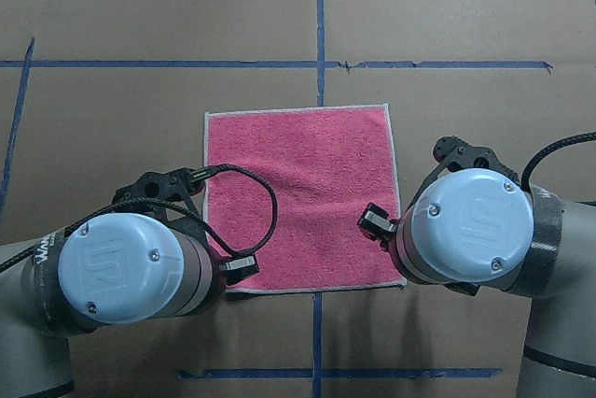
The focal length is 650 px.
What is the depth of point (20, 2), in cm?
93.0
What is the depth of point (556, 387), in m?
0.449
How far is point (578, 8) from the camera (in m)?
0.933
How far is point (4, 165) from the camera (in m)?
0.843
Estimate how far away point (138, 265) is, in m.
0.448
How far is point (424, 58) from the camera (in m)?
0.901
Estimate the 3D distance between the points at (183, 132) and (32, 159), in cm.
19.7
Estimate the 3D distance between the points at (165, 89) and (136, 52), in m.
0.069
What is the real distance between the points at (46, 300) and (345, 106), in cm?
48.9
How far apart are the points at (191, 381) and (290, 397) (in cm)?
11.6
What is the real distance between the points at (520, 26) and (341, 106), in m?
0.285
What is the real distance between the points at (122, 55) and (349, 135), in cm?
33.3
